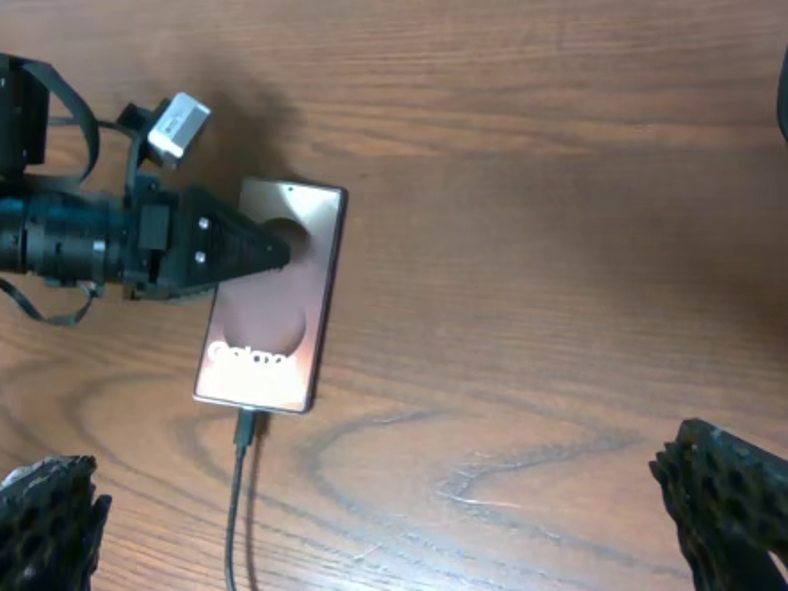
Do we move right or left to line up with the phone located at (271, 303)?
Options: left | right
left
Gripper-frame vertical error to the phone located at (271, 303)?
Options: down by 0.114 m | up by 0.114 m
down by 0.114 m
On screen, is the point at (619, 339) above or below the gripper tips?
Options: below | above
above
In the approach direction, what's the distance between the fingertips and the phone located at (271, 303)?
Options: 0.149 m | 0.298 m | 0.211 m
0.298 m
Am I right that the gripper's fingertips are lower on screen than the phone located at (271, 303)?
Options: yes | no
yes
